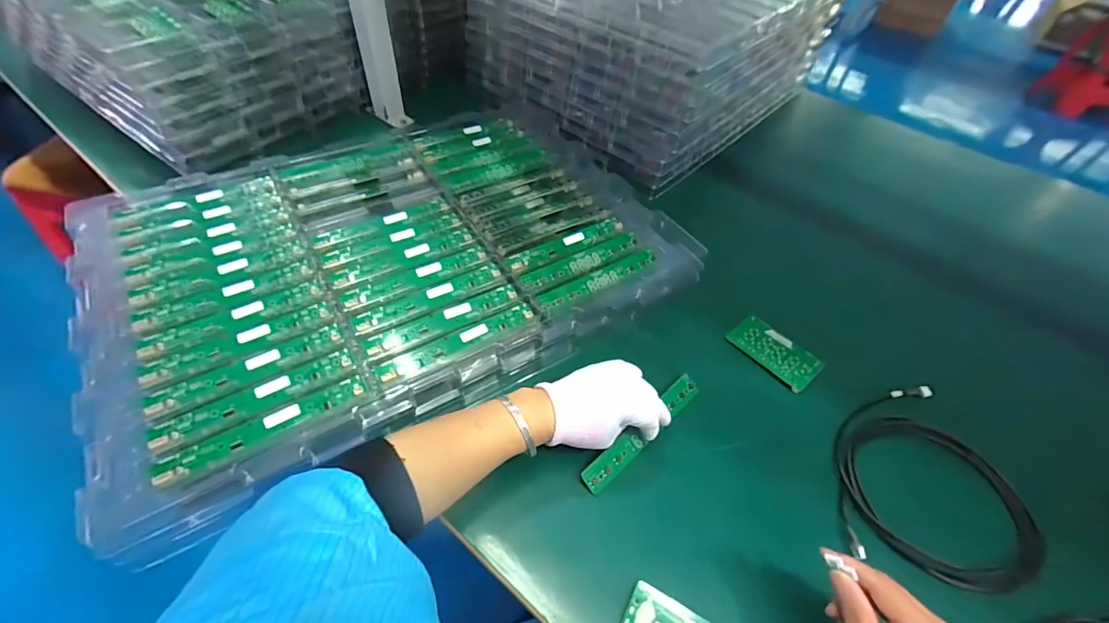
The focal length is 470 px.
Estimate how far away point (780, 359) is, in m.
0.590
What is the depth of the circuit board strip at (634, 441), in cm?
50.7
